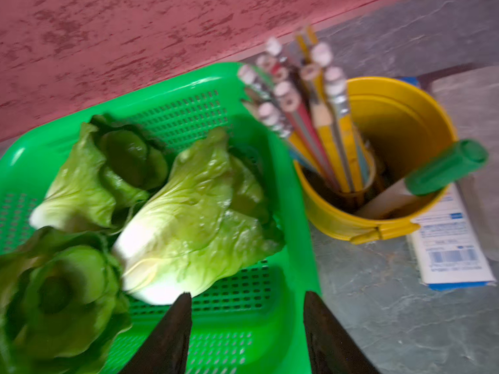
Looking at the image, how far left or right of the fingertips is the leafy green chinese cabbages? It's 0.043 metres to the left.
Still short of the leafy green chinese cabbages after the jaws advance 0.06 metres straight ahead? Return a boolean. true
